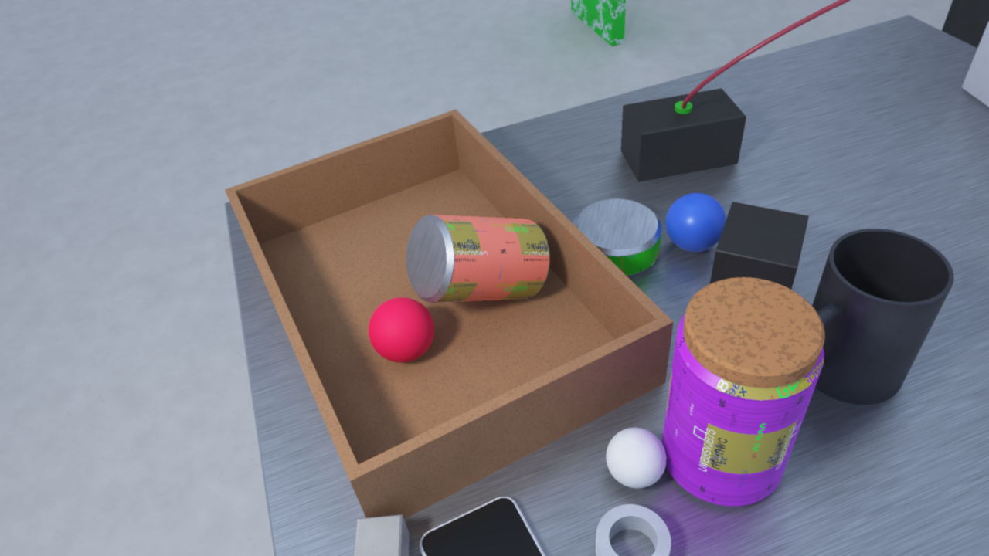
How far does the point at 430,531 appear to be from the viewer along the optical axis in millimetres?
500

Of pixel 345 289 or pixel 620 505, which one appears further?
pixel 345 289

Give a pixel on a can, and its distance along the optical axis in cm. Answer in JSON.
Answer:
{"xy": [623, 232], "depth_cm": 67.2}

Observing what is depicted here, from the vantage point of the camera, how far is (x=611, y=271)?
1.896 feet

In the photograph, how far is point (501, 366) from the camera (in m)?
0.609

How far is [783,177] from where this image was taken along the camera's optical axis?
30.26 inches

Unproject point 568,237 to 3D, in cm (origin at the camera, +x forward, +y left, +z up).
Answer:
(62.5, -6.5, 3.6)

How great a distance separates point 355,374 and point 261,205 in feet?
0.754

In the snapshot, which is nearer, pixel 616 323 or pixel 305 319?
pixel 616 323

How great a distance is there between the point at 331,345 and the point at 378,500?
0.193m

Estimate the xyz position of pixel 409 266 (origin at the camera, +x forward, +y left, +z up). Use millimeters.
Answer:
(614, 74, 10)

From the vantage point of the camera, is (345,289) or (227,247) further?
(227,247)

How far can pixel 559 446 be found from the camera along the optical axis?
550mm

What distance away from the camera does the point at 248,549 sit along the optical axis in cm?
116.9

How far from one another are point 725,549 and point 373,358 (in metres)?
0.323

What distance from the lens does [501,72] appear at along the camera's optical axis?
2278 millimetres

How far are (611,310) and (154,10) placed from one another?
2984 millimetres

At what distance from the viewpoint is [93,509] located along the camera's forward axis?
1249 mm
